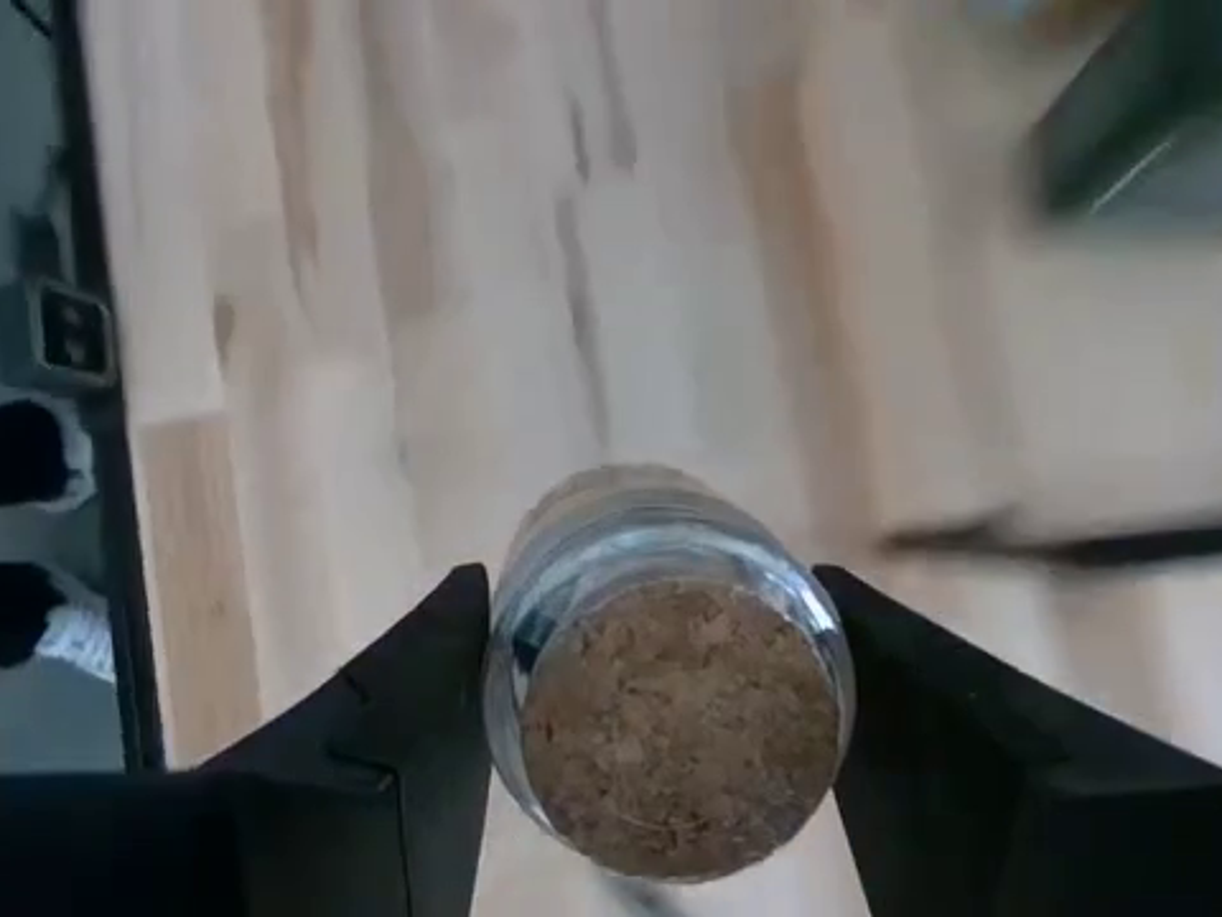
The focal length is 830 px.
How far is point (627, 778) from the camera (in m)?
0.082
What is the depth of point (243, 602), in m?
0.393
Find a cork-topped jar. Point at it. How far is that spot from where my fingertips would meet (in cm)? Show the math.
Where the fingertips would meet: at (655, 604), depth ~ 10.9 cm
Cork-topped jar: at (668, 709), depth ~ 8.1 cm
Forward = object depth - fingertip depth = 8.1 - 10.9 = -2.8 cm
Right of the fingertips ~ -0.1 cm
Down from the fingertips ~ 0.6 cm
Distance = sqrt(forward**2 + right**2 + down**2) = sqrt((-2.8)**2 + (-0.1)**2 + 0.6**2) = 2.9 cm
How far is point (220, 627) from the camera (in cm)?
39.4
